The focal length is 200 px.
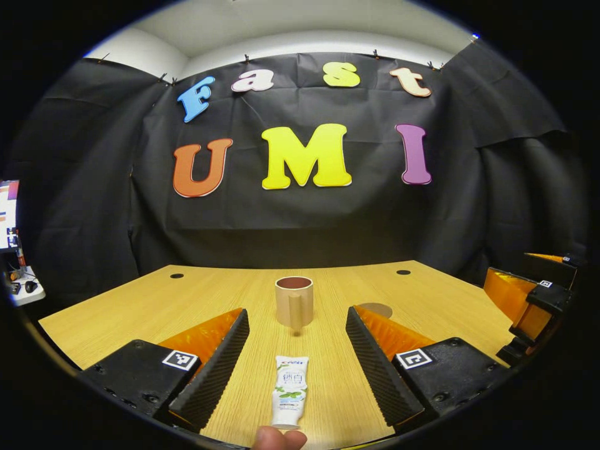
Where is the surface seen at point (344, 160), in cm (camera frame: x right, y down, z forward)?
(16.9, -27.9, 71.0)

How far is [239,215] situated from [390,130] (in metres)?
0.727

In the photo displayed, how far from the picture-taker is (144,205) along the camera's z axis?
2.303ft

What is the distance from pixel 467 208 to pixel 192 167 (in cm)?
119.0

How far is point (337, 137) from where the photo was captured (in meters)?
0.711

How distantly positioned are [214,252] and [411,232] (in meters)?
0.779

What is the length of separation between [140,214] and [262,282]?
2.235ft

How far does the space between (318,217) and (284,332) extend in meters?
0.474

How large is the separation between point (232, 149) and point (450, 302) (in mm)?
943

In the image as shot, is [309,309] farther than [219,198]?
No

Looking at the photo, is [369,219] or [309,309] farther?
[369,219]

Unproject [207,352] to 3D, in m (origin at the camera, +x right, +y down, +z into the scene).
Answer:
(-0.049, 0.076, 0.076)

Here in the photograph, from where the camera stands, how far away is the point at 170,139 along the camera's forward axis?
2.421ft

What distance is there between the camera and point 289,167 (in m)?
0.726

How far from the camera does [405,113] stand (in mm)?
677

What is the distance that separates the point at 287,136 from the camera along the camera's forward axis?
728 millimetres

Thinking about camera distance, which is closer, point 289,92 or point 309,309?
point 309,309

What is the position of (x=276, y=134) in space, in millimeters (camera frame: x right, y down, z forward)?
(-95, -419, 732)

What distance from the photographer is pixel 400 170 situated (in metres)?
0.679

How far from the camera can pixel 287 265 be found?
28.34 inches

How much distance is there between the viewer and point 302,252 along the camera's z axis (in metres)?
0.714
